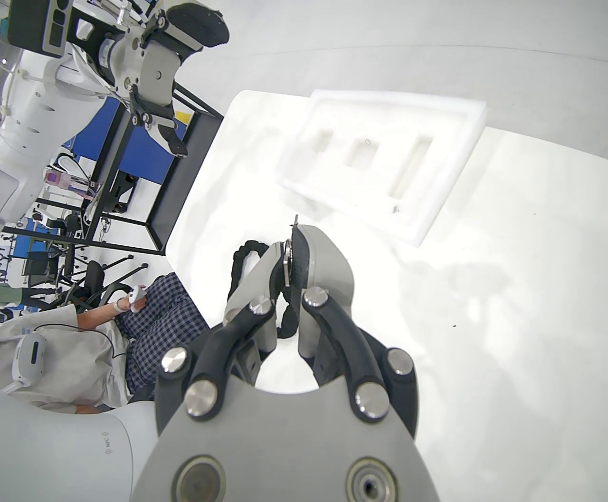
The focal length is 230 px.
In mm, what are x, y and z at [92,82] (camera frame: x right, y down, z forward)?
(-255, -205, 266)

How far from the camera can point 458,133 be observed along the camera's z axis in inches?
11.38

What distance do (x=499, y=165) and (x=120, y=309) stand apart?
4.039 ft

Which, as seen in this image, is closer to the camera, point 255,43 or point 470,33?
point 470,33

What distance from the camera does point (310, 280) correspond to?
0.10 meters

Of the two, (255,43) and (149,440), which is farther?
(255,43)

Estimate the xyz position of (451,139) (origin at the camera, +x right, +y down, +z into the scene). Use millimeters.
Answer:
(215, -141, 294)

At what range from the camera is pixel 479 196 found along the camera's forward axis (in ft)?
0.96

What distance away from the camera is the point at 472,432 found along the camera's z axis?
0.25 metres

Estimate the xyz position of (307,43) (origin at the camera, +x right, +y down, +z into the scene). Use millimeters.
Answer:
(93, -1339, 1452)

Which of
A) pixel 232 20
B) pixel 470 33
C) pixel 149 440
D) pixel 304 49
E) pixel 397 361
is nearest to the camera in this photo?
pixel 397 361

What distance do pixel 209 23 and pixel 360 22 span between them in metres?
1.58

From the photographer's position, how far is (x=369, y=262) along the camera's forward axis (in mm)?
370

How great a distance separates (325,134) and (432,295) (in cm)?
33.2

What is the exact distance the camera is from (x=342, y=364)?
6.8cm

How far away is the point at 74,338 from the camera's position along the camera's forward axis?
782 mm

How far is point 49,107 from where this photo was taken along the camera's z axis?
0.28 m

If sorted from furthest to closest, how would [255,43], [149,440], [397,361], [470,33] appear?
[255,43] → [470,33] → [149,440] → [397,361]

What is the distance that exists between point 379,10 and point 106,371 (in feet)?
7.10

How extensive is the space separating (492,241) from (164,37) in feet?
1.43

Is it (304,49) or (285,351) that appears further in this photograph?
(304,49)

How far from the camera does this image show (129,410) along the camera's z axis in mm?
436

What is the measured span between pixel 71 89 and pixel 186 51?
202 millimetres
